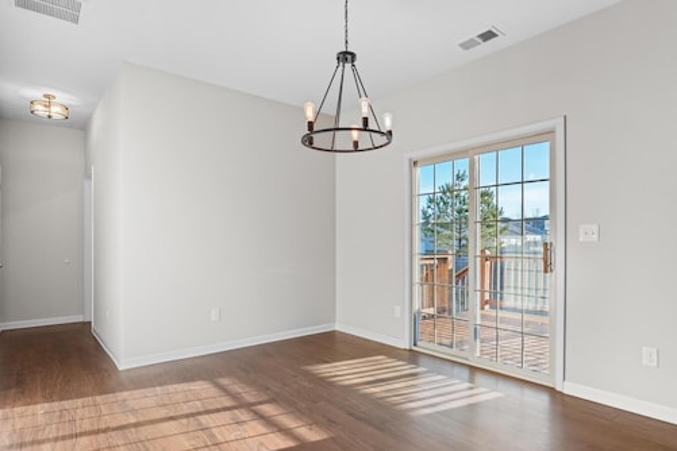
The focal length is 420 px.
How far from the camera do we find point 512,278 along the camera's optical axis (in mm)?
3648

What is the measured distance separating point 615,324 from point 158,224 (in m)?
4.11

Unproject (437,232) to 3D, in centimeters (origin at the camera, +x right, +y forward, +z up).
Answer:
(107, 443, -9)

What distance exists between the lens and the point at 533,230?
3510mm

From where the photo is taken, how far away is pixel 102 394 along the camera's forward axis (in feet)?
10.8

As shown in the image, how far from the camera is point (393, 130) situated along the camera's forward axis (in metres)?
4.82

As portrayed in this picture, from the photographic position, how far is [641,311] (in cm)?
278

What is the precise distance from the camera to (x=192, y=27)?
3.50 meters

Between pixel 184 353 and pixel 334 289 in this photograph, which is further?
pixel 334 289

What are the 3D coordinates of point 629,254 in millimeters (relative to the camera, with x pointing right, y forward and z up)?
(2070, 2862, -209)

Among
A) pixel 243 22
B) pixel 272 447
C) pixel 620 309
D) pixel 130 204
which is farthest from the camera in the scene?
pixel 130 204

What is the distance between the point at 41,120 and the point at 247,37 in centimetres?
420

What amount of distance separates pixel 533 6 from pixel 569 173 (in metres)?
1.27

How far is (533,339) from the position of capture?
3.52 meters

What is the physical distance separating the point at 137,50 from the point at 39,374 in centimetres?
304

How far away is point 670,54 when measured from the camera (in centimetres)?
272

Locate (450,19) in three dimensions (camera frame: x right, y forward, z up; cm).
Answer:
(88, 328, 160)

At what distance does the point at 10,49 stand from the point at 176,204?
191cm

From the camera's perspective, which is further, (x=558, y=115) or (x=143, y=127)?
(x=143, y=127)

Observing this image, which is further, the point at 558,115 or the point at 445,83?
the point at 445,83

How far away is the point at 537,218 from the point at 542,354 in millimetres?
1178

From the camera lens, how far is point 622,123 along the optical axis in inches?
115

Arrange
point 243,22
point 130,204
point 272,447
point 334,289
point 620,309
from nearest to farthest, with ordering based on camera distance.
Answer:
1. point 272,447
2. point 620,309
3. point 243,22
4. point 130,204
5. point 334,289
